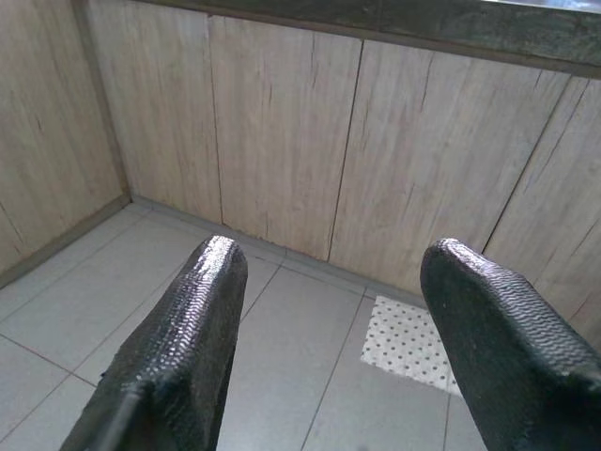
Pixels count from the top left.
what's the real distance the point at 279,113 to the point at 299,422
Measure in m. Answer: 0.753 meters
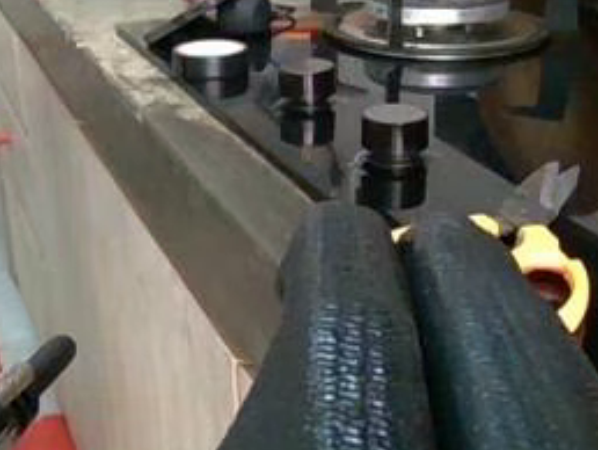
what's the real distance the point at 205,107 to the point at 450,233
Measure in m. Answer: 0.525 meters
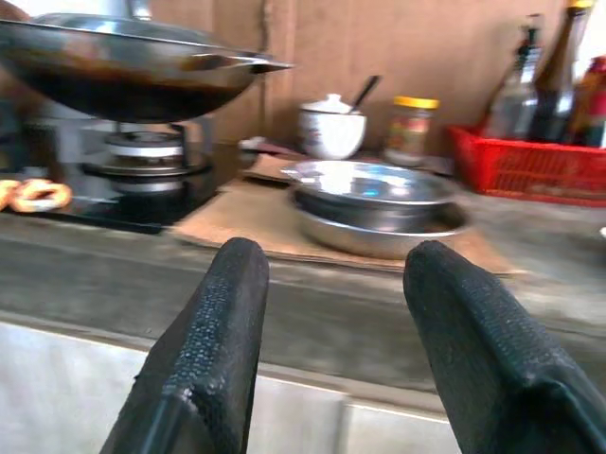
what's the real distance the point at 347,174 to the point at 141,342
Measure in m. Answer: 0.262 meters
